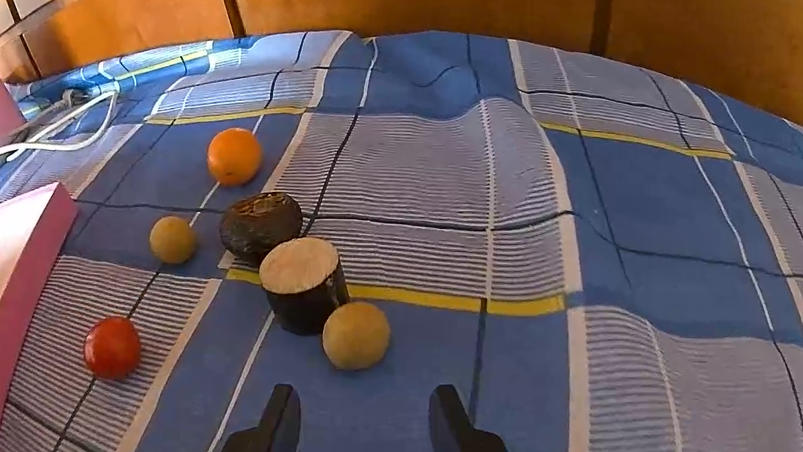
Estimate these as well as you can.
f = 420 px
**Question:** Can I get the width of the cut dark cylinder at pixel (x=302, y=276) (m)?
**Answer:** Around 0.032 m.

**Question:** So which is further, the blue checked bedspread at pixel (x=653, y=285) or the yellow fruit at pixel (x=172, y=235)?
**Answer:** The yellow fruit.

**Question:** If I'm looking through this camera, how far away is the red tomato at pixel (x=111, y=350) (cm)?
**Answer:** Around 16.6 cm.

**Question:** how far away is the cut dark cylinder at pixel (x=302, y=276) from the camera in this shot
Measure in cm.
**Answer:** Around 17.1 cm.

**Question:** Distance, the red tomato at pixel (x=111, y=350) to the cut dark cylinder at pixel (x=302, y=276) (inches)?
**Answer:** Around 3.8 in.

